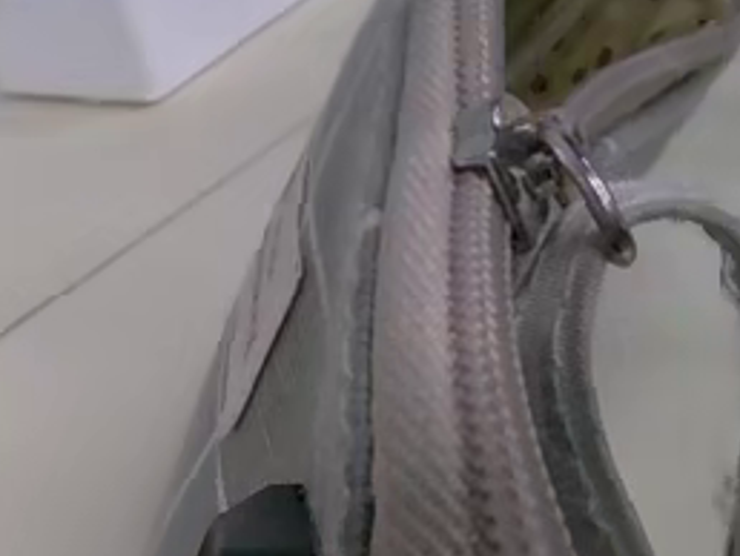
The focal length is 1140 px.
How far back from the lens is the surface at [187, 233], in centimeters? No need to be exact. About 31 centimeters
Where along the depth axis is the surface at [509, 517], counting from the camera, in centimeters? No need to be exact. About 6 centimeters
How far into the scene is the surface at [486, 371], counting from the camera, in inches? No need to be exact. About 3 inches
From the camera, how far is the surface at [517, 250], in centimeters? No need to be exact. About 8 centimeters
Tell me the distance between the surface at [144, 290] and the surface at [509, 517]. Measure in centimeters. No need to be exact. About 23 centimeters
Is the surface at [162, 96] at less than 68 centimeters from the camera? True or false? True
